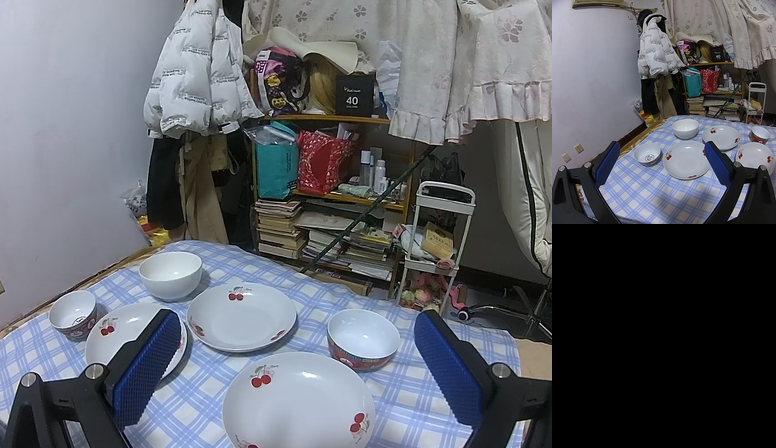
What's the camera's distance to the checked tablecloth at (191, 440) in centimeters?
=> 25.3cm
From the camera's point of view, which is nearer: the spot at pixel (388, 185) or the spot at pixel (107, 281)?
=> The spot at pixel (107, 281)
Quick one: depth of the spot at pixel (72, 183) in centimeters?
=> 104.2cm
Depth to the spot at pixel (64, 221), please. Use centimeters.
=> 103.3cm
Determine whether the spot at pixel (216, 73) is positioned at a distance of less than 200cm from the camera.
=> Yes
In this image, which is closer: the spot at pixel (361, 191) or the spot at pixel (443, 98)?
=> The spot at pixel (443, 98)
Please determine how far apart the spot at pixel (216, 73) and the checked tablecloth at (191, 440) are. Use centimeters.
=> 112.8cm
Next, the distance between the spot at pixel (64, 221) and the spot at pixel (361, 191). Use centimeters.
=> 136.1cm
